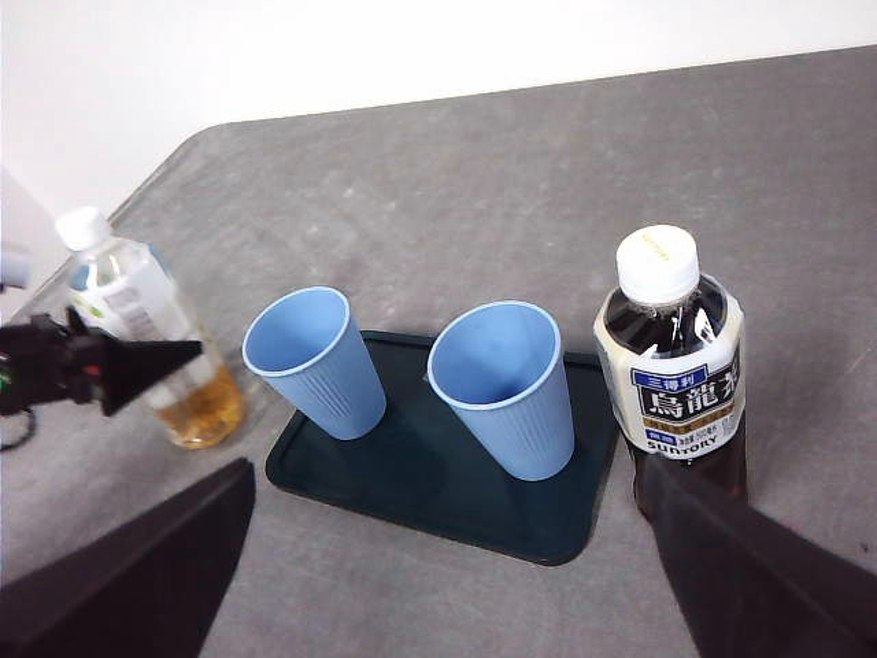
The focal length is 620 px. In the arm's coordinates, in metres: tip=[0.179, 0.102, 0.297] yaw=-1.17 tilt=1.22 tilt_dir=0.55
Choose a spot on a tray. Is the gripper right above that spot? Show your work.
Tray: at (413, 468)
Going straight down, the gripper lands: below the image
Gap right in the image ≈ -0.129 m
Gap up in the image ≈ 0.194 m
Image right, in the arm's axes = (cos(yaw), sin(yaw)) = (cos(-1.17), sin(-1.17)) = (0.390, -0.921)
Image up, in the arm's axes = (-sin(yaw), cos(yaw)) = (0.921, 0.390)
Move = gap right · image right + gap up · image up = -0.129 · (0.390, -0.921) + 0.194 · (0.921, 0.390) = (0.128, 0.194) m
New position = tip + move = (0.179, 0.102) + (0.128, 0.194) = (0.307, 0.296) m
Distance to move = √(0.128² + 0.194²) = 0.232 m
Lined up (within 0.02 m)? 0.232 ≥ 0.02, so no
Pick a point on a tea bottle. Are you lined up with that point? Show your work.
Tea bottle: at (204, 409)
Going straight down, the gripper lands: below the image
Gap right in the image ≈ -0.295 m
Gap up in the image ≈ 0.258 m
Image right, in the arm's axes = (cos(yaw), sin(yaw)) = (cos(-1.17), sin(-1.17)) = (0.390, -0.921)
Image up, in the arm's axes = (-sin(yaw), cos(yaw)) = (0.921, 0.390)
Move = gap right · image right + gap up · image up = -0.295 · (0.390, -0.921) + 0.258 · (0.921, 0.390) = (0.123, 0.372) m
New position = tip + move = (0.179, 0.102) + (0.123, 0.372) = (0.302, 0.474) m
Distance to move = √(0.123² + 0.372²) = 0.392 m
Lined up (within 0.02 m)? 0.392 ≥ 0.02, so no
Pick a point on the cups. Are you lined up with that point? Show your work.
Cups: at (317, 359)
Going straight down, the gripper lands: below the image
Gap right in the image ≈ -0.154 m
Gap up in the image ≈ 0.218 m
Image right, in the arm's axes = (cos(yaw), sin(yaw)) = (cos(-1.17), sin(-1.17)) = (0.390, -0.921)
Image up, in the arm's axes = (-sin(yaw), cos(yaw)) = (0.921, 0.390)
Move = gap right · image right + gap up · image up = -0.154 · (0.390, -0.921) + 0.218 · (0.921, 0.390) = (0.141, 0.227) m
New position = tip + move = (0.179, 0.102) + (0.141, 0.227) = (0.320, 0.329) m
Distance to move = √(0.141² + 0.227²) = 0.267 m
Lined up (within 0.02 m)? 0.267 ≥ 0.02, so no
